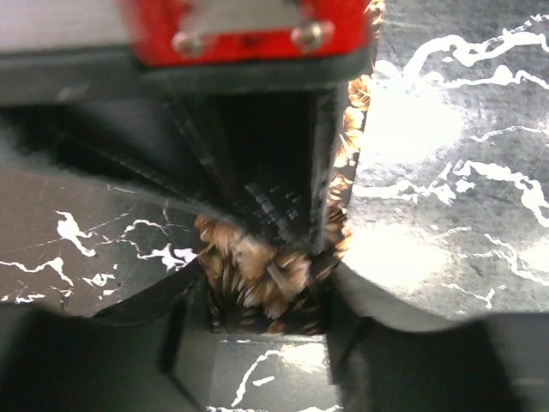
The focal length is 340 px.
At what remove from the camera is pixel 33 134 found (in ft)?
0.205

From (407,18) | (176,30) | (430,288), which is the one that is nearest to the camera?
(176,30)

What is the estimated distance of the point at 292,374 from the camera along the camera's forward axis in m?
0.168

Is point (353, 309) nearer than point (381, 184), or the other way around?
point (353, 309)

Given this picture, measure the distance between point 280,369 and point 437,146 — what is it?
0.129 m

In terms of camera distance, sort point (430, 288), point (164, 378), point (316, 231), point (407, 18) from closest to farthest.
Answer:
1. point (164, 378)
2. point (316, 231)
3. point (407, 18)
4. point (430, 288)

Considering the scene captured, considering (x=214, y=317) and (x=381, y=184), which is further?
(x=381, y=184)

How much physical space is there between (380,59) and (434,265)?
9.6cm

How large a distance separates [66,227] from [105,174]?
97mm

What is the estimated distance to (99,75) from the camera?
1.19 inches

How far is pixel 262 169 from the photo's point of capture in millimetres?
72

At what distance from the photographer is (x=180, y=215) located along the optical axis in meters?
0.149

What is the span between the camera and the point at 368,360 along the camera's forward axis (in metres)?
0.064

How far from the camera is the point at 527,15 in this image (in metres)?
0.134

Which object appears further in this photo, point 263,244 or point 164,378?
point 263,244

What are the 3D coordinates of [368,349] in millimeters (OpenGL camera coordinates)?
(18, -27, -63)

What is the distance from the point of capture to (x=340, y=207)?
0.106m

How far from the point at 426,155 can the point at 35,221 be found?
0.176 m

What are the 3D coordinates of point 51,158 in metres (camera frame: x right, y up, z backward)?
(-0.045, 0.010, -0.066)

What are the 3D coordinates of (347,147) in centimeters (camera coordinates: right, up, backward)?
(2.3, 1.9, -10.5)

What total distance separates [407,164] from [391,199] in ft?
0.055

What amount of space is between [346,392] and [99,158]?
0.080 metres

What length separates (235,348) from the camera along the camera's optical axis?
16.4 centimetres
